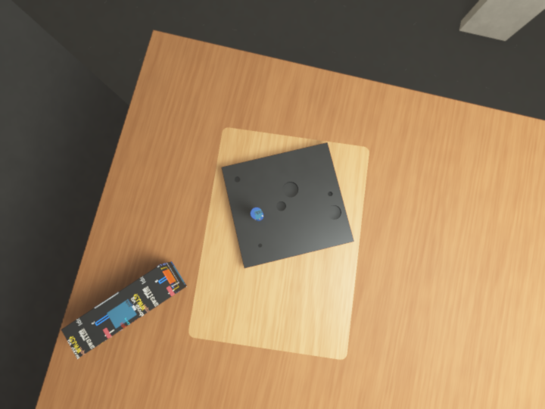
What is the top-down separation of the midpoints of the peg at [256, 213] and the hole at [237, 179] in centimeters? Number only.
6
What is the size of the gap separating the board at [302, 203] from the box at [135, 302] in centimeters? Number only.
8
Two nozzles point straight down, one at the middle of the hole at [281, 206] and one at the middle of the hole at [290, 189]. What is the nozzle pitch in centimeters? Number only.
3
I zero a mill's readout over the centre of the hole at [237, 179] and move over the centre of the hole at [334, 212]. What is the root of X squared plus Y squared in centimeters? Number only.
14
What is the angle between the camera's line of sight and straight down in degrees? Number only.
6
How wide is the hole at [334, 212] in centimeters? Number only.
2
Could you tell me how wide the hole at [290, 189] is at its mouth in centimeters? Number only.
2
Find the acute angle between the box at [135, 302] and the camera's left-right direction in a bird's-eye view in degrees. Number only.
34
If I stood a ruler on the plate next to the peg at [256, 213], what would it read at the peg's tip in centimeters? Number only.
5
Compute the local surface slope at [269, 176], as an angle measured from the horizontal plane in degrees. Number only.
0
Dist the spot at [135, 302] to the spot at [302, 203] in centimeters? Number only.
24
